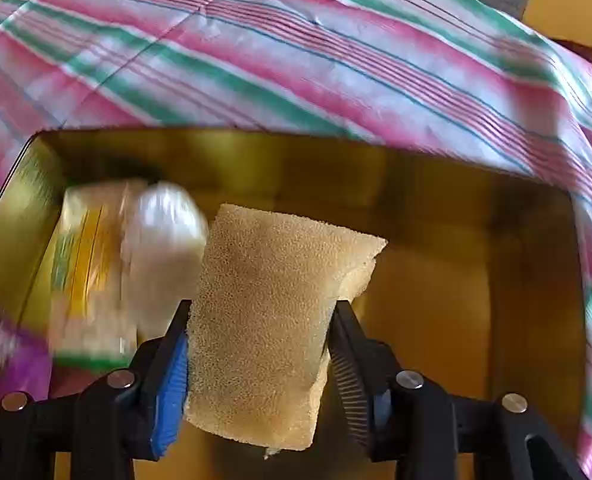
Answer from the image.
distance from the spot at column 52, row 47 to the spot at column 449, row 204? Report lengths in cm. 38 centimeters
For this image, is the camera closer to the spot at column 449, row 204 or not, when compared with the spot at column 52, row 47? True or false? true
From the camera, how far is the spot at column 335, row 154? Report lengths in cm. 15 centimeters
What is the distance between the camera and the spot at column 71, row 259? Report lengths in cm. 16 centimeters
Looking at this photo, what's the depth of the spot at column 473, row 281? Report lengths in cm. 17 centimeters
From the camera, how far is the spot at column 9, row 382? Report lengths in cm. 13 centimeters
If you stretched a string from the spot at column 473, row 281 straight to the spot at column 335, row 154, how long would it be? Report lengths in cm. 9 centimeters
